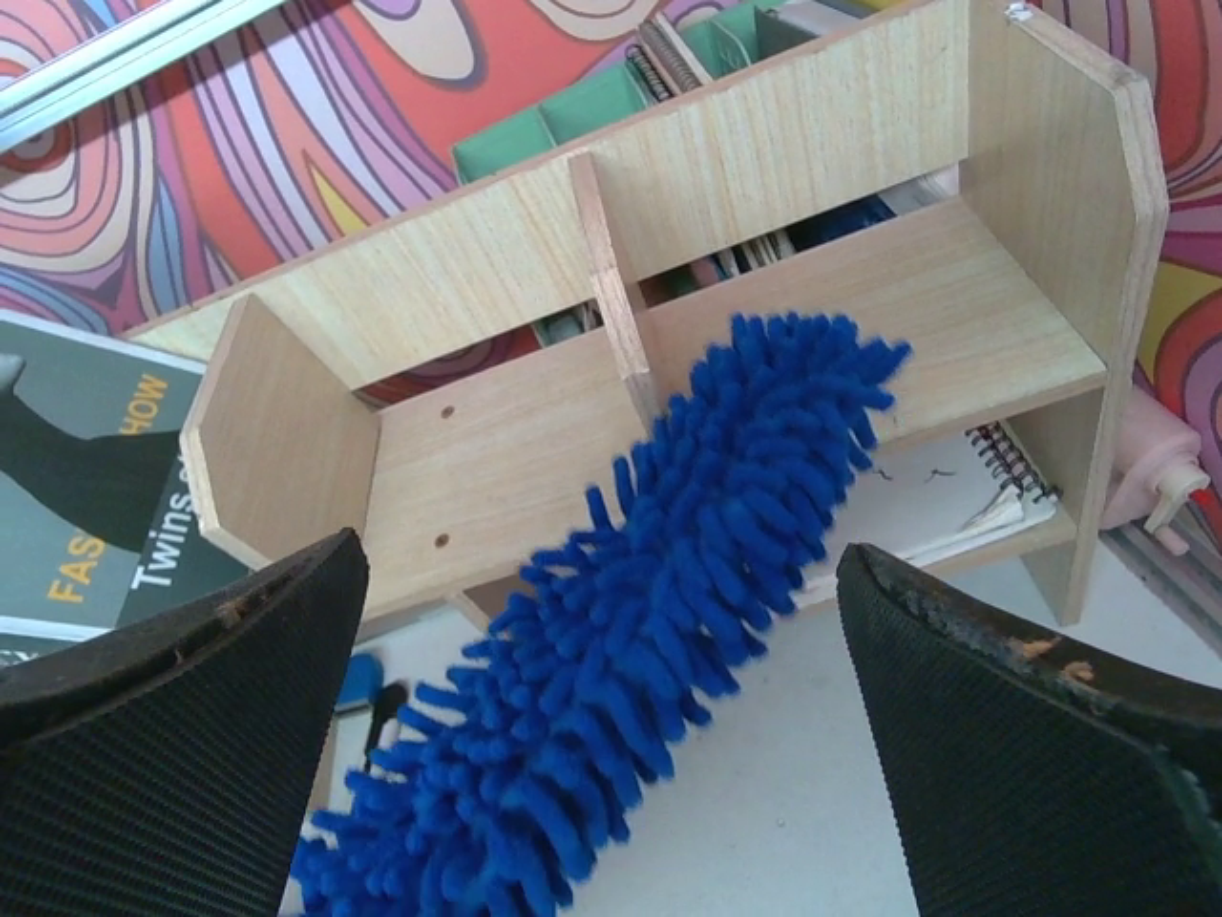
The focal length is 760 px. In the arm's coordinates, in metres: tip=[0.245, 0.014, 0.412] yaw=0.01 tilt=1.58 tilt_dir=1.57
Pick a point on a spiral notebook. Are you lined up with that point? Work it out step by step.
Spiral notebook: at (936, 501)
Going straight down, the gripper lands at: (765, 797)
Error right in the picture ≈ 0.101 m
Error up in the picture ≈ 0.179 m
Picture right, in the arm's axes = (cos(yaw), sin(yaw)) = (cos(0.01), sin(0.01)) = (1.000, 0.010)
Picture up, in the arm's axes = (-sin(yaw), cos(yaw)) = (-0.010, 1.000)
Move = error right × picture right + error up × picture up = 0.101 × (1.000, 0.010) + 0.179 × (-0.010, 1.000) = (0.099, 0.180) m
Target = tip + move = (0.245, 0.014) + (0.099, 0.180) = (0.344, 0.194) m
Distance to move = √(0.099² + 0.180²) = 0.205 m
Lined up (within 0.02 m)? 0.205 ≥ 0.02, so no
